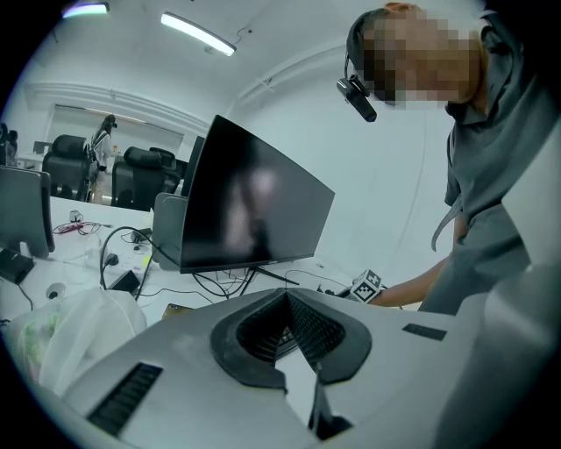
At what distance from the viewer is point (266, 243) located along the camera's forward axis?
0.421 metres

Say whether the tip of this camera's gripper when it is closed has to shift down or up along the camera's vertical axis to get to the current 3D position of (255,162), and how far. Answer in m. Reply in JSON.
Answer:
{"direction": "up", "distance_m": 0.202}

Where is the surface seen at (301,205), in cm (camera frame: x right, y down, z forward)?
(7.2, -6.7, 47.8)

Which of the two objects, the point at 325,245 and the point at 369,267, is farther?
the point at 325,245

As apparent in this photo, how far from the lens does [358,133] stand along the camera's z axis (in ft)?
2.959

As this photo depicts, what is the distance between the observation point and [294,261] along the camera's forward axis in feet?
2.554

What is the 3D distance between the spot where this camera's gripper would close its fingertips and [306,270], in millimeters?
674

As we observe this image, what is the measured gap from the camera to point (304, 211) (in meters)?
0.505

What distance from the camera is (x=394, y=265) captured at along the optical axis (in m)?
0.682

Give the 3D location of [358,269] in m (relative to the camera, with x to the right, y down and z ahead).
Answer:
(0.536, 0.322, 0.826)

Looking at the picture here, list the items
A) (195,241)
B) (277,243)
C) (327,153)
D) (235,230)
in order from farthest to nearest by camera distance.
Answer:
1. (327,153)
2. (277,243)
3. (235,230)
4. (195,241)

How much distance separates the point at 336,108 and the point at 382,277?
159.3 centimetres

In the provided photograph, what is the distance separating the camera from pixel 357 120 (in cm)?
91.2

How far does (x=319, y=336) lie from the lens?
6.4cm

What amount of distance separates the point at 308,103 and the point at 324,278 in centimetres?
192.1

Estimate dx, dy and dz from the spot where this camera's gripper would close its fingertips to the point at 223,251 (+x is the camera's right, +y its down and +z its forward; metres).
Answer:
(-0.157, 0.018, 0.213)

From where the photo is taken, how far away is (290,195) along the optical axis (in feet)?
1.387

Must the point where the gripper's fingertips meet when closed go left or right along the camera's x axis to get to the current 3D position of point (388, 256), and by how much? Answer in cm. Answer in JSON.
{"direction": "right", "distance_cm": 69.0}

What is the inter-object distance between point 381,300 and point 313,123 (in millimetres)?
1622

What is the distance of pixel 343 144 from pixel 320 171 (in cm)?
31.9

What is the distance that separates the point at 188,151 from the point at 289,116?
6.852 feet

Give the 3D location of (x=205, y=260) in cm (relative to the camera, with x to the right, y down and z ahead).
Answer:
(-18.7, 8.9, 29.4)

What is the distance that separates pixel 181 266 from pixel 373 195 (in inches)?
42.78

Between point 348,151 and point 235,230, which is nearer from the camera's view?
point 235,230

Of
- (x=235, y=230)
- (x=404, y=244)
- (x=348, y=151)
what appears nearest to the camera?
(x=235, y=230)

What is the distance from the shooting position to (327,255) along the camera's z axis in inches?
38.63

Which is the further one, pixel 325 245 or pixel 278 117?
pixel 278 117
